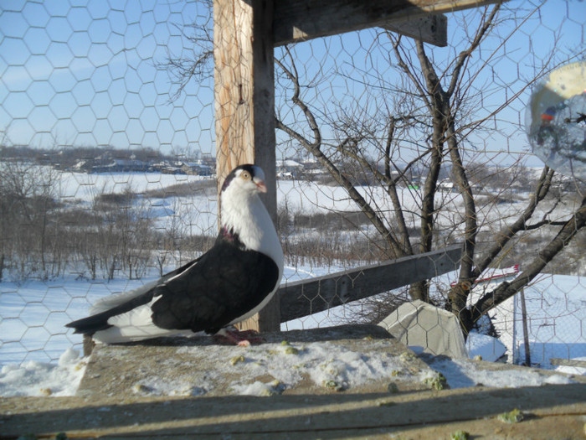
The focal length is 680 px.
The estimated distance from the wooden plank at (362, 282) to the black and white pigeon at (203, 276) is 0.475 m.
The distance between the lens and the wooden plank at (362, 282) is 1.275 m.
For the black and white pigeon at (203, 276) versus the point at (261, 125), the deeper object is the point at (261, 125).
